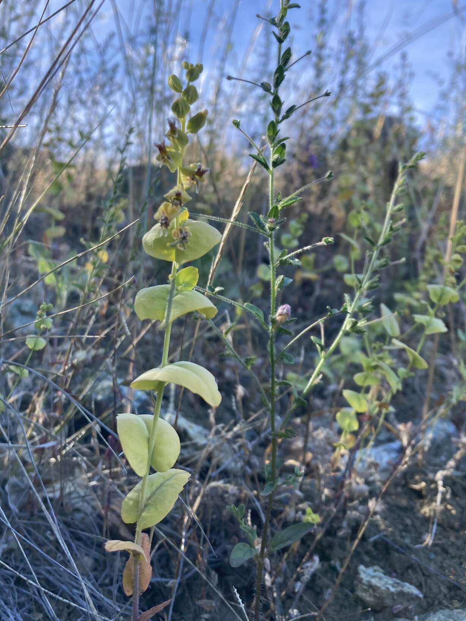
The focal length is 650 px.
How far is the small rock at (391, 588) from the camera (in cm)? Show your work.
Edges: (357, 568), (418, 601)
Physical size: about 4.0 cm
Apparent size = sqrt((418 - 357)^2 + (601 - 568)^2) = 69 px
Distance = focal length * physical size / apparent size = 650 * 4.0 / 69 = 37.7 cm
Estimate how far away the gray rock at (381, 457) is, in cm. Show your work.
Edges: (353, 466), (402, 453)
Physical size: about 4.0 cm
Apparent size = sqrt((402 - 353)^2 + (466 - 453)^2) = 51 px
Distance = focal length * physical size / apparent size = 650 * 4.0 / 51 = 51.0 cm
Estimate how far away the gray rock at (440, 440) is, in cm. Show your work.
Edges: (440, 419), (440, 460)
Physical size: about 3.6 cm
Apparent size = 460 - 419 = 41 px
Distance = focal length * physical size / apparent size = 650 * 3.6 / 41 = 57.1 cm
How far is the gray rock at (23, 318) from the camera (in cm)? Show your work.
Edges: (22, 297), (22, 335)
Physical size: about 3.7 cm
Apparent size = 335 - 297 = 38 px
Distance = focal length * physical size / apparent size = 650 * 3.7 / 38 = 63.3 cm
